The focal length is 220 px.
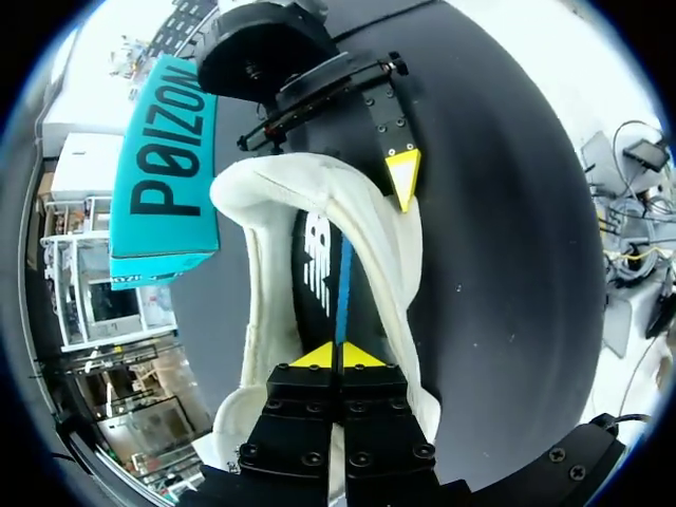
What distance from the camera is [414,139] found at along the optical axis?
109 mm

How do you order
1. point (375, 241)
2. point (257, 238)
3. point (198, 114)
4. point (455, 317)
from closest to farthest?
point (375, 241) < point (257, 238) < point (455, 317) < point (198, 114)

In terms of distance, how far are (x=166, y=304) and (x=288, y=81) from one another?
231.8 centimetres

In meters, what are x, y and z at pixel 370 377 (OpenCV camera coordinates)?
(0.013, 0.047, 0.080)

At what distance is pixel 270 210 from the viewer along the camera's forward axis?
114 mm

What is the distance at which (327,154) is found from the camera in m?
0.182

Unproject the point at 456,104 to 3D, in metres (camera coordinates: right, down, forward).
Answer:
(0.093, -0.122, 0.125)

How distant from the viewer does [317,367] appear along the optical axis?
0.292 feet

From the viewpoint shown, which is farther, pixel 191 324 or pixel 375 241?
pixel 191 324

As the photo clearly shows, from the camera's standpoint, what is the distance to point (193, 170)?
25.2cm

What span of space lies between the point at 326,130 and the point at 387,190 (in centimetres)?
8.6

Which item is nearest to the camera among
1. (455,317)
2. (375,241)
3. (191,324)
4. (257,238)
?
(375,241)

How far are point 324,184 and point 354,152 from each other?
0.105 m

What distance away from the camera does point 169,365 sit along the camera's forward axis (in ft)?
9.966

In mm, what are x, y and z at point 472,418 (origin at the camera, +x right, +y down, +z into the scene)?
(117, 139, 131)

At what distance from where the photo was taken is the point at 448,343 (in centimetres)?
14.4

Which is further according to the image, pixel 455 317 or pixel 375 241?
pixel 455 317

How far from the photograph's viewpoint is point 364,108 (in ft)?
0.536

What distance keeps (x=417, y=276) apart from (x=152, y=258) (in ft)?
0.930

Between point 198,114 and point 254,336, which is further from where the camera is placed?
point 198,114

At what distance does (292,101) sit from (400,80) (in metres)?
0.103

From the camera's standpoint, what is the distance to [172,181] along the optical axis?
222mm

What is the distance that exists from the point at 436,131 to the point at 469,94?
0.164 ft
